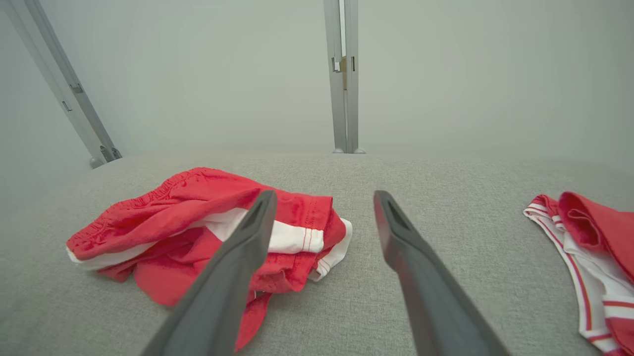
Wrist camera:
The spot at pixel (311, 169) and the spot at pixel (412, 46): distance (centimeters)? I get 41.8 centimeters.
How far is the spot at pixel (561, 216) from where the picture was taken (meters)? Depth: 0.240 meters.
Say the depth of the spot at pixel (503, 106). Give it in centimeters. 59.1 centimeters, roughly.
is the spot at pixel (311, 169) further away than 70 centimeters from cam Nope.
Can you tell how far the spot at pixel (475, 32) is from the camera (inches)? Close to 20.9 inches.
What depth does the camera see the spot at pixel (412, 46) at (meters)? 0.578 meters, roughly.
